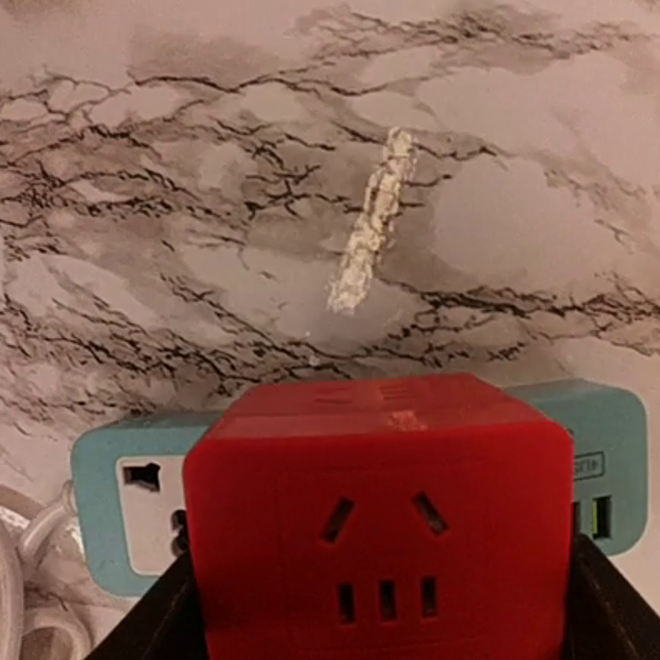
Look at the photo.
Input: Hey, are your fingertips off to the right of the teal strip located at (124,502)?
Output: yep
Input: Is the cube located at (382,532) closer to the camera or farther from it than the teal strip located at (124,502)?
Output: closer
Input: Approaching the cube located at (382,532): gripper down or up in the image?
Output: up
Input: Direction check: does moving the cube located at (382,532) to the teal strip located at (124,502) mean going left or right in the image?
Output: left
